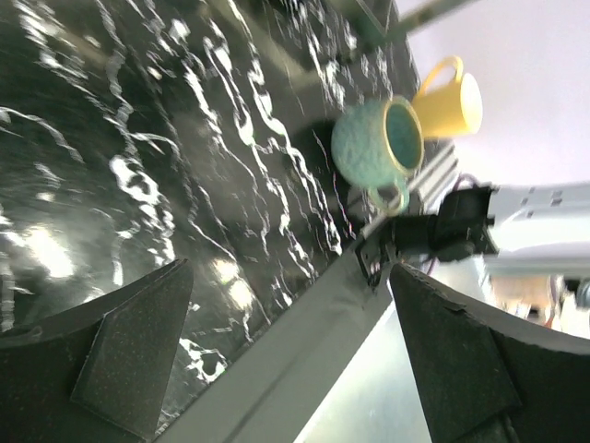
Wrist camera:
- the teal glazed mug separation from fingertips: 289mm
